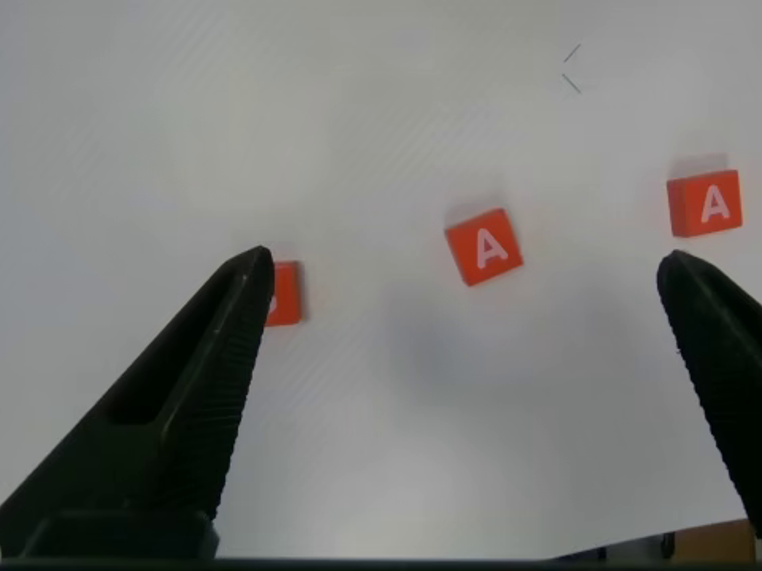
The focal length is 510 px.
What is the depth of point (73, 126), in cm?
23.5
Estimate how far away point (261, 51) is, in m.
0.238
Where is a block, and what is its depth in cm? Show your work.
Position in the image: (483, 238)
Edge pixels: (454, 259), (514, 234)
Size in the image = √((514 - 454)² + (259 - 234)²) = 65 px
Physical size ≈ 3.1 cm
Depth = focal length · physical size / size in the image = 510 · 3.1 / 65 = 24.3 cm
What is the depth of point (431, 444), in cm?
27.3
